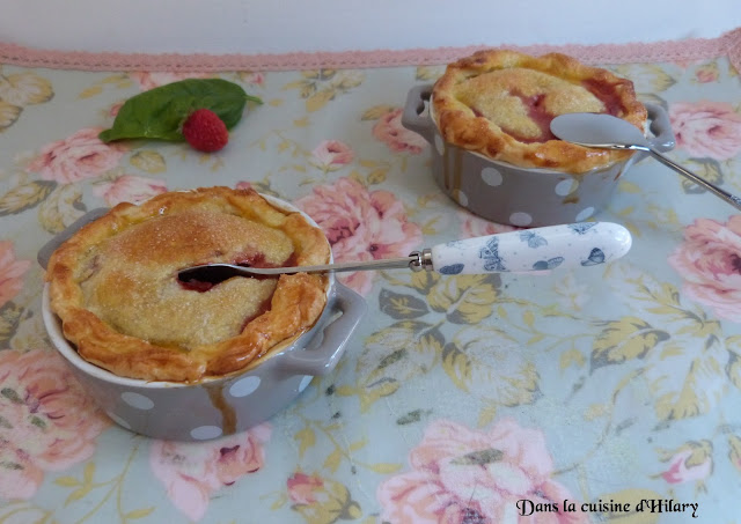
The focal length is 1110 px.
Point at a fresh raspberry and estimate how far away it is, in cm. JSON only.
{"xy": [205, 131], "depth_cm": 54.6}
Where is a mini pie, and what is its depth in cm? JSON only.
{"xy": [185, 315], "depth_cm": 41.4}
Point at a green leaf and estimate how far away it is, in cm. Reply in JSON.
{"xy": [176, 108], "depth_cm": 56.8}
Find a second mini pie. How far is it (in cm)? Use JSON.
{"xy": [527, 108], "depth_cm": 51.0}
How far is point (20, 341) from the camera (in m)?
0.460
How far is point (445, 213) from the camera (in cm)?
52.2
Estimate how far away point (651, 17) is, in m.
0.631
